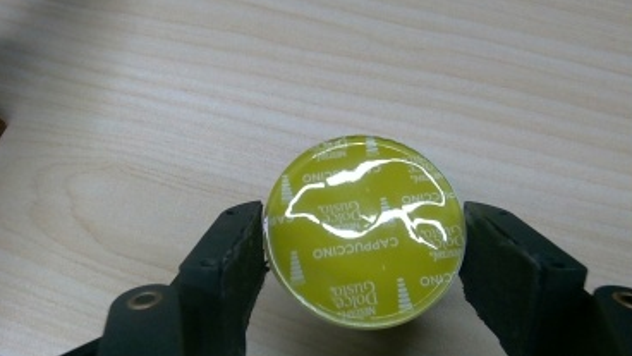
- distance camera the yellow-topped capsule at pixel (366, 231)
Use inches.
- It's about 3.3 in away.
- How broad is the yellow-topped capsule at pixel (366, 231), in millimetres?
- It's about 45 mm across.
